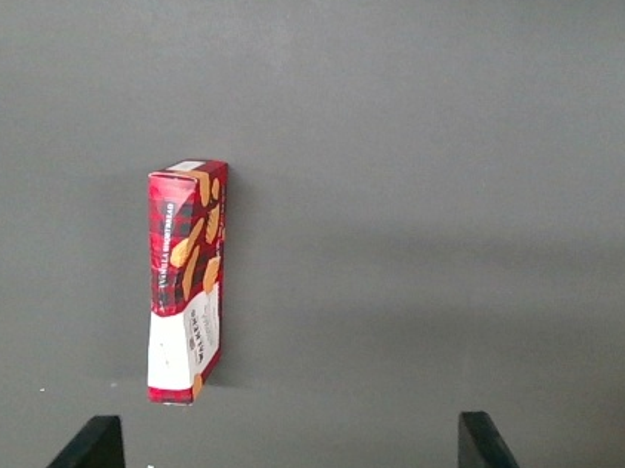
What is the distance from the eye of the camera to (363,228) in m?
0.55

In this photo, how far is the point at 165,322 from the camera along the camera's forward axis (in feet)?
1.59

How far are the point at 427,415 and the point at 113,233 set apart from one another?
14.53 inches

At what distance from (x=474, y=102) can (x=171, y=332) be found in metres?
0.33

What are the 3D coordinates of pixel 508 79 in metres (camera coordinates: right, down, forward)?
(0.176, -0.139, 0.509)

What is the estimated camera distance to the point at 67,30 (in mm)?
511

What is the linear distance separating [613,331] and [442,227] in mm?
208

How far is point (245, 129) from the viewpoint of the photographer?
1.732ft

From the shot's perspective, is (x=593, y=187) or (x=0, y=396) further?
(x=0, y=396)

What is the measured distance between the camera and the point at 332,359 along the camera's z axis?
1.922 feet

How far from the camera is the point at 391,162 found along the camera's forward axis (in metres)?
0.53

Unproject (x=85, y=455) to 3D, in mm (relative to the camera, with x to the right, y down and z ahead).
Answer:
(-47, 46, 119)

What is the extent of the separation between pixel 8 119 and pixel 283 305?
1.014 ft

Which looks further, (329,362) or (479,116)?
(329,362)

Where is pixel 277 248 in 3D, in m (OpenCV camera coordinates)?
(-0.033, 0.014, 0.556)

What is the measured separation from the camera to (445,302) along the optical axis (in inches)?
22.30

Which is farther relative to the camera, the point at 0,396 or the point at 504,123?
the point at 0,396

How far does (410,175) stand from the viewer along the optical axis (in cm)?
53.4

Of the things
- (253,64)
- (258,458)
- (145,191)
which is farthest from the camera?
(258,458)

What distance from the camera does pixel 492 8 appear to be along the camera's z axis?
0.49 m

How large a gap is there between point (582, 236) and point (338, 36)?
298 millimetres

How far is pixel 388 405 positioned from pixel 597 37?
0.41 meters

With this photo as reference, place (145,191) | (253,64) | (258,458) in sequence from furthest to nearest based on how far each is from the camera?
(258,458) → (145,191) → (253,64)
